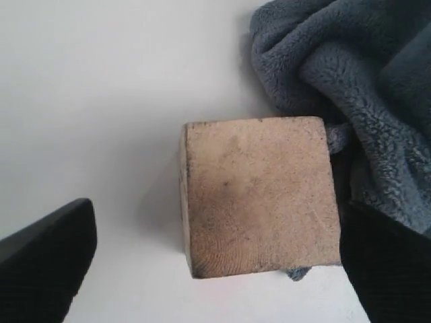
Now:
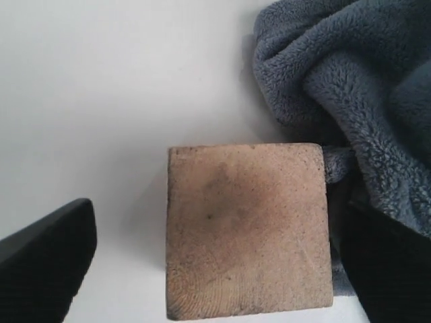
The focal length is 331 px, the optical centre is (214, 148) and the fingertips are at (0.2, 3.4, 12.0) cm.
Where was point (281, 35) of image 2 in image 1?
[275, 30]
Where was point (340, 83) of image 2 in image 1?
[333, 66]
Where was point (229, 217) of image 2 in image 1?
[243, 183]
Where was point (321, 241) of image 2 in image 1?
[329, 203]
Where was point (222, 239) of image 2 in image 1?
[239, 203]
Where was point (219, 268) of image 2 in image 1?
[238, 230]
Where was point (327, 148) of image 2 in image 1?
[326, 126]
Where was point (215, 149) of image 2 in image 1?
[227, 123]
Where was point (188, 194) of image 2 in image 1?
[205, 163]
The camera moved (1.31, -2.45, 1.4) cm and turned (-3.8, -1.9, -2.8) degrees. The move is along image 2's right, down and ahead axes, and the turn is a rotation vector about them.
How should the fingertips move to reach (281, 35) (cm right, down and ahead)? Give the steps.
In image 1: (275, 30)
Lens distortion: small
With the camera's turn undone = (275, 30) rotated by (3.8, 1.9, 2.8) degrees = (295, 7)
Shift in y = 7 - 35 = -28 px
Pixels from centre = 7 - 148 = -141 px
Depth = (focal length * move down - pixels from centre * move ahead) / shift = (331 * (-2.45) - (-141) * 1.4) / (-28) = (-810.95 - (-197.4)) / (-28) = -613.55 / (-28) = 21.9 cm
Right of the camera ≈ 4.3 cm
Down from the camera ≈ -7.4 cm
Offset = (right, down, depth) - fingertips = (4.3, -7.4, 21.9) - (0.2, 3.4, 12.0) = (4.1, -10.8, 9.9) cm
Would closing now pinch that exact spot? no
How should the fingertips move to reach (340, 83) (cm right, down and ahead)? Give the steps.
In image 1: (333, 66)
Lens distortion: small
With the camera's turn undone = (333, 66) rotated by (3.8, 1.9, 2.8) degrees = (352, 47)
Shift in y = 47 - 83 = -36 px
Pixels from centre = 47 - 148 = -101 px
Depth = (focal length * move down - pixels from centre * move ahead) / shift = (331 * (-2.45) - (-101) * 1.4) / (-36) = (-810.95 - (-141.4)) / (-36) = -669.55 / (-36) = 18.6 cm
Right of the camera = (x - centre x) * depth / focal length = (340 - 214) * 18.6 / 331 = 7.1 cm
Down from the camera = (y - centre y) * depth / focal length = (83 - 148) * 18.6 / 331 = -3.7 cm
Offset = (right, down, depth) - fingertips = (7.1, -3.7, 18.6) - (0.2, 3.4, 12.0) = (6.9, -7.1, 6.6) cm
Would closing now pinch that exact spot? no
